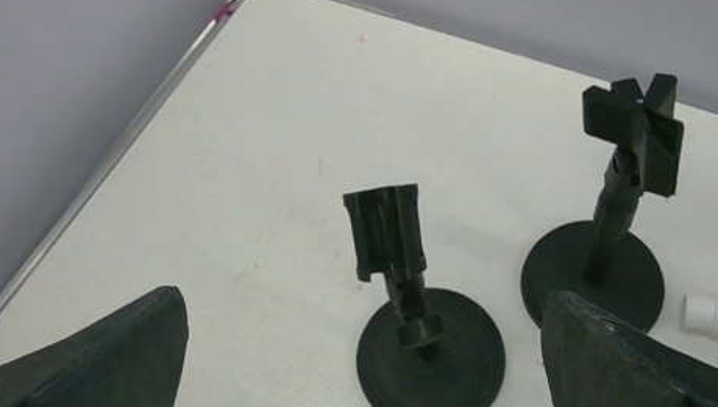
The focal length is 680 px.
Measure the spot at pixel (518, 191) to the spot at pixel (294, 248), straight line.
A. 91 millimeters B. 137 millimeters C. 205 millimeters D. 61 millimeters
C
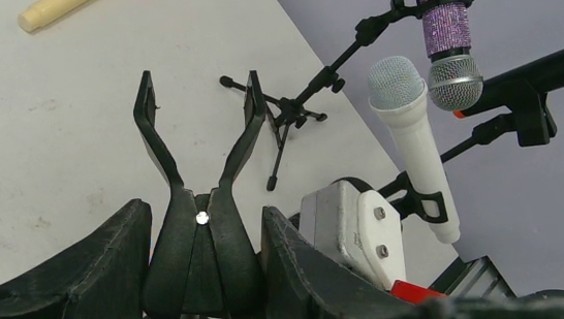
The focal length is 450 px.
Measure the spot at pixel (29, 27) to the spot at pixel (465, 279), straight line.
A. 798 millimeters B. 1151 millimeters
A
